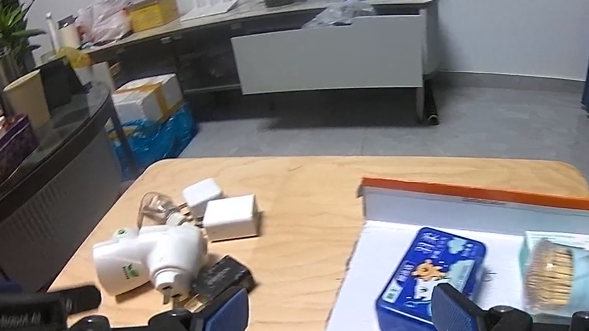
Set the gripper width for the white charger box at pixel (229,218): how wide is it? A rough figure will do. Answer in a sentence.
The estimated width of the white charger box at pixel (229,218) is 5 centimeters.
Hey, which is nearer the camera, the blue tin at pixel (438,258) or the white charger box at pixel (229,218)? Answer in a sentence.
Comparing how far the blue tin at pixel (438,258) and the white charger box at pixel (229,218) are from the camera, the nearer is the blue tin.
